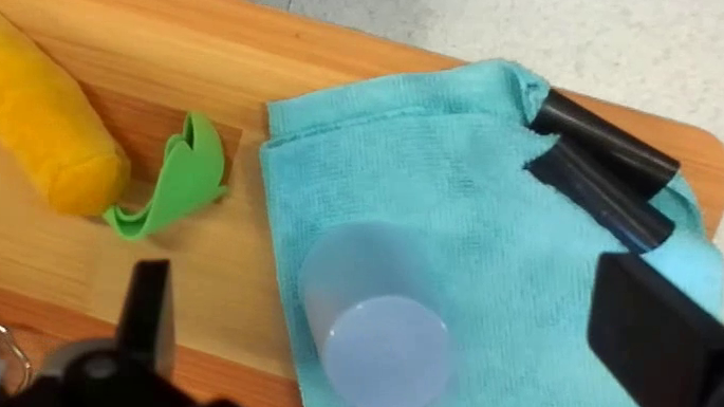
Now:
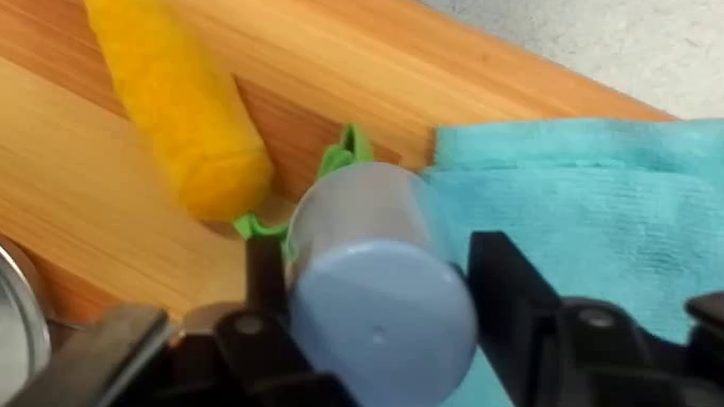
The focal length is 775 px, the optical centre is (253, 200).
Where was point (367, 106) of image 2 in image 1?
[204, 92]
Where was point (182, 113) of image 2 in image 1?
[35, 132]
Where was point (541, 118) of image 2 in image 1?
[353, 80]
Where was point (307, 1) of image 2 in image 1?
[136, 9]
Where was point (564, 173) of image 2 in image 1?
[377, 125]
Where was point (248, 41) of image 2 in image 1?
[92, 53]
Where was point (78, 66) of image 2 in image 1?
out of view
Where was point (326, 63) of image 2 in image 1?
[163, 62]
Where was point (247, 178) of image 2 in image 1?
[103, 176]
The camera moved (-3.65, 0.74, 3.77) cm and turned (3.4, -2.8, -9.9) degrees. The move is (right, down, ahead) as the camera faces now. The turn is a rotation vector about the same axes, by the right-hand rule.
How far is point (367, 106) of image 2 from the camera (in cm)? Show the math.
Match in image 1: (204, 92)
Lens distortion: small
Without the rotation = (204, 92) rotated by (-3.4, 2.8, 9.9) degrees = (257, 135)
Shift in x = 257 − 367 = -110 px
Pixels from centre = 257 − 253 = 4 px
Depth = (focal length × move right − pixels from centre × move ahead) / shift = (775 × (-3.65) − 4 × 3.77) / (-110) = (-2828.75 − 15.08) / (-110) = -2843.83 / (-110) = 25.9 cm
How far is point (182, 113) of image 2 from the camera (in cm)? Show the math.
Match in image 1: (35, 132)
Lens distortion: small
Without the rotation = (35, 132) rotated by (-3.4, 2.8, 9.9) degrees = (87, 146)
Shift in x = 87 − 182 = -95 px
Pixels from centre = 87 − 253 = -166 px
Depth = (focal length × move right − pixels from centre × move ahead) / shift = (775 × (-3.65) − (-166) × 3.77) / (-95) = (-2828.75 − (-625.82)) / (-95) = -2202.93 / (-95) = 23.2 cm
